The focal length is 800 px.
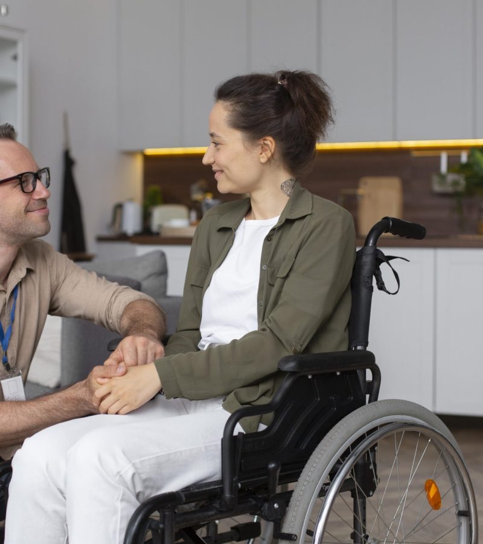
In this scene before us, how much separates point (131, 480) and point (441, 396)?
9.20 ft

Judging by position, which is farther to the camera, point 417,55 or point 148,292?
point 417,55

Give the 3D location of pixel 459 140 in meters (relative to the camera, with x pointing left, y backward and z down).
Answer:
(-1.35, -4.93, -0.81)

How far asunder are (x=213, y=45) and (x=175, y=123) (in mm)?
582

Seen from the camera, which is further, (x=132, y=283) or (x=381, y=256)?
(x=132, y=283)

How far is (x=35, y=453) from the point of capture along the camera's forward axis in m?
1.46

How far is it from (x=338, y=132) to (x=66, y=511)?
3935 millimetres

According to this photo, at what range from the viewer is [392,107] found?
16.1ft

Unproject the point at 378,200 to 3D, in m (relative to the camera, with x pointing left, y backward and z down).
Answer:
(-0.89, -5.16, -0.46)

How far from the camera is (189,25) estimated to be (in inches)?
213

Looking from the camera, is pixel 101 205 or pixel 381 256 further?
pixel 101 205

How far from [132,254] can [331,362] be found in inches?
165

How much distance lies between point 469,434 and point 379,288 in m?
2.44

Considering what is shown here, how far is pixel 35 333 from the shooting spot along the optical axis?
1853mm

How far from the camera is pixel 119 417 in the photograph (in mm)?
1571

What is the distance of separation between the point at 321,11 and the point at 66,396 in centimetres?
399

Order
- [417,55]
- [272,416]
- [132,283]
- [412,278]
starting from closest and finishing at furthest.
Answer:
[272,416], [132,283], [412,278], [417,55]

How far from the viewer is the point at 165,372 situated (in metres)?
1.54

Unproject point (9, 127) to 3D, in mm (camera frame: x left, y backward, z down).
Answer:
(533, -1830, -331)

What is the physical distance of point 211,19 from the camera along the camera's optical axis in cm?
533

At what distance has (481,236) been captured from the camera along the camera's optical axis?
3.94 meters

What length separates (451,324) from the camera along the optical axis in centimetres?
388

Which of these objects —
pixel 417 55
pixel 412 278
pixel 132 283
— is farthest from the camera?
pixel 417 55
